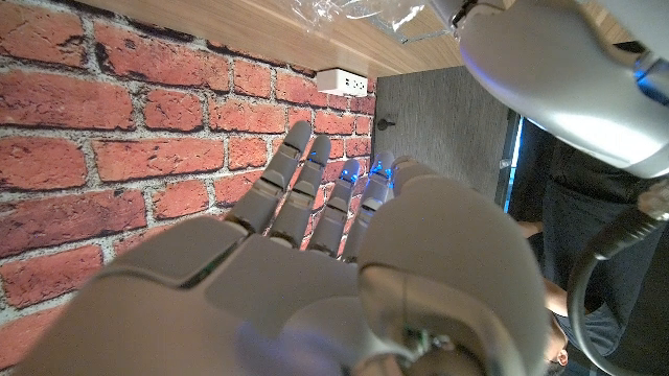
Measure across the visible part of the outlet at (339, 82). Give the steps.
True size ≈ 14.3 cm
Edge pixels: (316, 81), (367, 84)
Size in pixels = √((367 − 316)² + (84 − 81)²) = 51 px
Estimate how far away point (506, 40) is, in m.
0.108
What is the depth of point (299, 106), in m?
0.594
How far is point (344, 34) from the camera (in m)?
0.373
